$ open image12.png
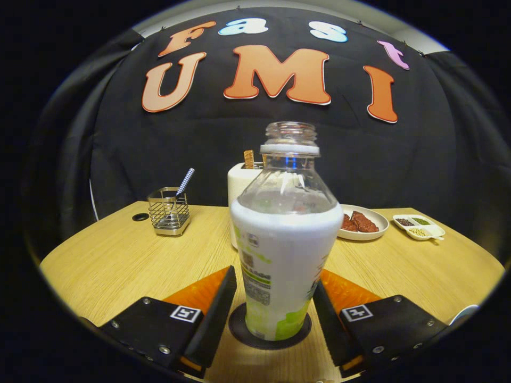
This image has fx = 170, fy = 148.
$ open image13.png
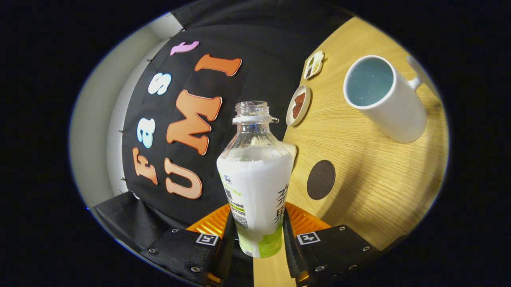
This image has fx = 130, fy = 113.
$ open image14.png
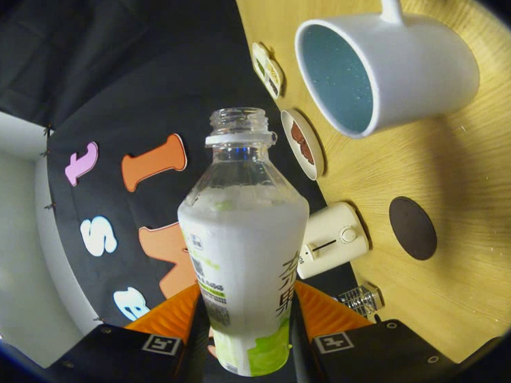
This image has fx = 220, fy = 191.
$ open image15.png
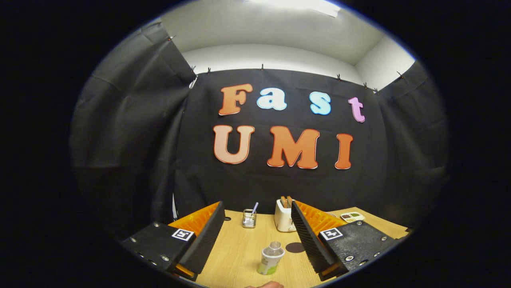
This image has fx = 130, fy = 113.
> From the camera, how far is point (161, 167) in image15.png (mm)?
700
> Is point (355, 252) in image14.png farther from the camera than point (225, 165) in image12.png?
no
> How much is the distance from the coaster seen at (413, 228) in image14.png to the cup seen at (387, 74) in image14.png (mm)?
217
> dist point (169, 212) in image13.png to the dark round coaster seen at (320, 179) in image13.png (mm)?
1083
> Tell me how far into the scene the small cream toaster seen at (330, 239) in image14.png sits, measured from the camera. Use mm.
358
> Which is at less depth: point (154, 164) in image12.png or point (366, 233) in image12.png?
point (366, 233) in image12.png
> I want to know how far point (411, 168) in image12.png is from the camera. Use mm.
506
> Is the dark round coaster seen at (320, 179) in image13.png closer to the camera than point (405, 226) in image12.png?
yes
